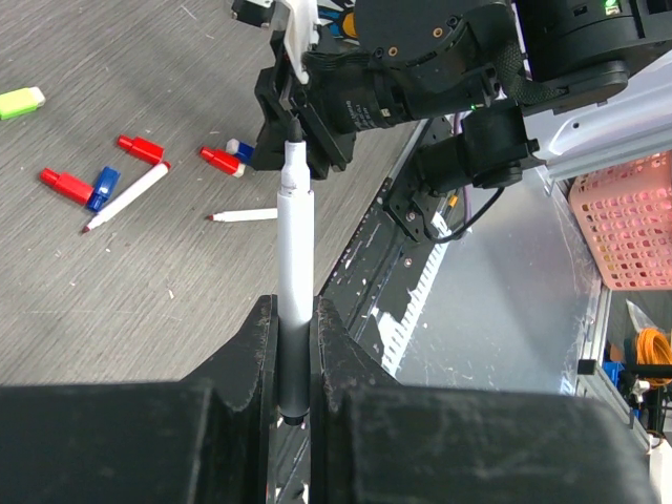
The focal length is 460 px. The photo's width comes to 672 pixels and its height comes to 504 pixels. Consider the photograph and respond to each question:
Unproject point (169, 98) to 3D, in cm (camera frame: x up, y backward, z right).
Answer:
(13.0, -37.3, -14.1)

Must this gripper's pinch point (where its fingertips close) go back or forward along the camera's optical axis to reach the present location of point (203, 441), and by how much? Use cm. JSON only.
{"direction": "back", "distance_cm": 11.7}

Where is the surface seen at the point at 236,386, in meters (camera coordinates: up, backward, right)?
(-0.022, -0.074, -0.017)

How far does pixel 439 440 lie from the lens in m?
0.033

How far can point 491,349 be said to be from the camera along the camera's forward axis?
63.1 cm

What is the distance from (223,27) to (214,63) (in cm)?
4.2

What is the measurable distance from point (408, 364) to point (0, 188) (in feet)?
1.367

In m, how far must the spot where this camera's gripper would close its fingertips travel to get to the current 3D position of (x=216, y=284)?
0.241

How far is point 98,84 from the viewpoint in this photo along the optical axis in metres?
0.333

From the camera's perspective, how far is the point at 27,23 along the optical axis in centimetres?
30.6

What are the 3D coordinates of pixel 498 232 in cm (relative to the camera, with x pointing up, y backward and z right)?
(2.9, -69.9, 24.0)

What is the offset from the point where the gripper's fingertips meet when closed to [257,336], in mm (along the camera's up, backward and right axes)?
(-1, 45, -3)

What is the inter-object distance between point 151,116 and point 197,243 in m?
0.110

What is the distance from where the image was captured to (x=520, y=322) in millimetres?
695

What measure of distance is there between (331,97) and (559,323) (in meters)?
0.641

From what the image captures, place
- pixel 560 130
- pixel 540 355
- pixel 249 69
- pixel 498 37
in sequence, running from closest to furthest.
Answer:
pixel 498 37, pixel 249 69, pixel 560 130, pixel 540 355

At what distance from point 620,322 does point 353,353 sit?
148.05 inches

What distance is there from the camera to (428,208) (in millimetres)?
584

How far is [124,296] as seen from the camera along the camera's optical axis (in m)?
0.321

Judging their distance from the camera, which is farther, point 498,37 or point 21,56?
point 21,56

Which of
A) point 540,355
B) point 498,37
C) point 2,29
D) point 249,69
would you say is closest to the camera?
point 498,37

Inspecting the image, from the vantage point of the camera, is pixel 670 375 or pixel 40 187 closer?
pixel 40 187

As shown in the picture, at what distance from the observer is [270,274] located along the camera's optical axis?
0.412m

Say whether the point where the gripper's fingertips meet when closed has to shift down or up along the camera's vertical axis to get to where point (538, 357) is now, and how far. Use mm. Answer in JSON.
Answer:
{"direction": "down", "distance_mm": 142}

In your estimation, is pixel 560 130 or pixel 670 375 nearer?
pixel 560 130

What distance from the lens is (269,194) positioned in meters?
0.426

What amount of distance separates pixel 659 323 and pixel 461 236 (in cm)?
401.6
